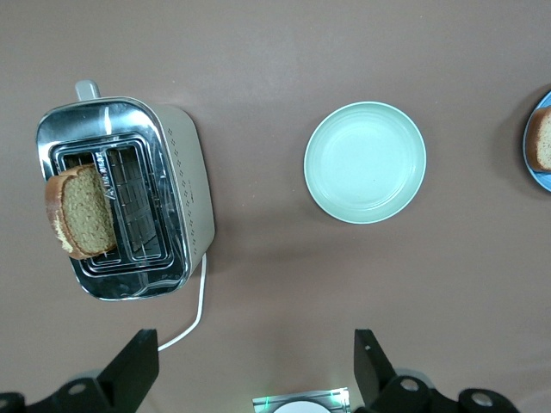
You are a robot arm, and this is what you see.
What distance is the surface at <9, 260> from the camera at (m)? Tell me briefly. The estimated depth of the surface at <9, 260> from the camera is 0.611 meters.
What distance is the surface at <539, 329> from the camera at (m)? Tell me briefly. The estimated depth of the surface at <539, 329> from the camera is 0.635 meters.
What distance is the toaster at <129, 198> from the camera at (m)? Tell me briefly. The estimated depth of the toaster at <129, 198> from the camera is 0.409 meters.
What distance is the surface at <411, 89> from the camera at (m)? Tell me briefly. The estimated depth of the surface at <411, 89> from the camera is 0.535 meters.
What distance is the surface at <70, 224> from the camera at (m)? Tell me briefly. The estimated depth of the surface at <70, 224> from the camera is 0.361 meters.
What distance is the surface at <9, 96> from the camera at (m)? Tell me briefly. The estimated depth of the surface at <9, 96> from the camera is 0.543 meters.
